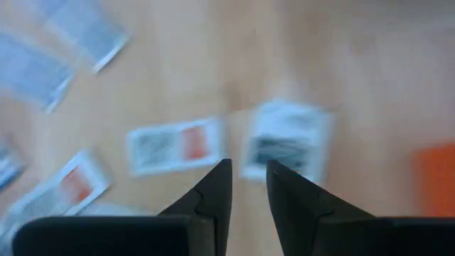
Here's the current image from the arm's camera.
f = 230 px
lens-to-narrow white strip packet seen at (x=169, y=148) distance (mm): 156
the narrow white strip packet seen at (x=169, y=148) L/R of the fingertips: left
